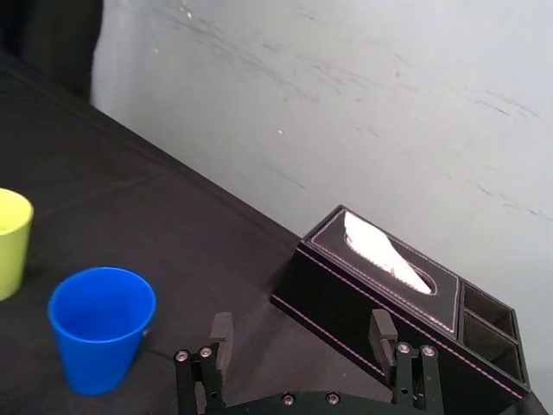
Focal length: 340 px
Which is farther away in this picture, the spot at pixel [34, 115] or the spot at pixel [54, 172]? The spot at pixel [34, 115].
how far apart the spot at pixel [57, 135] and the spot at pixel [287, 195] About 18.7 inches.
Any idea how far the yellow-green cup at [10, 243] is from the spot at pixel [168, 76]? About 28.6 inches.
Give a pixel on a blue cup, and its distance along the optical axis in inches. [99, 324], 10.8 inches
